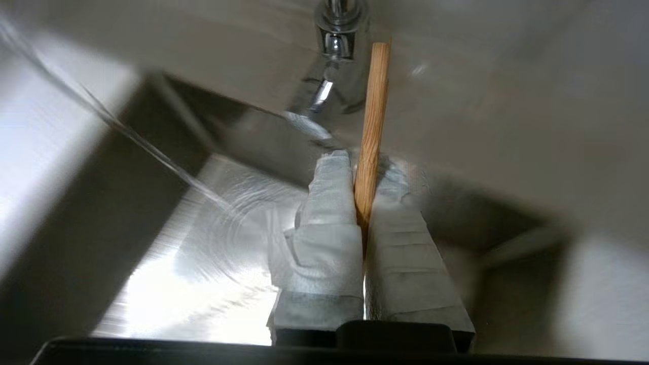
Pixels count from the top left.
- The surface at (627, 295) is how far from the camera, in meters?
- 0.27 meters
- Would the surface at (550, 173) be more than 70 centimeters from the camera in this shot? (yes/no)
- no
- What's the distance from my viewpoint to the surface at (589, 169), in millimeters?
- 307 millimeters
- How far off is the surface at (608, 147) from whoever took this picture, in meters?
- 0.31 meters
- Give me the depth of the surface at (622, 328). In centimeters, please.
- 26 centimeters
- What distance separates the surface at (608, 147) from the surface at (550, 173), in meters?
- 0.06 meters
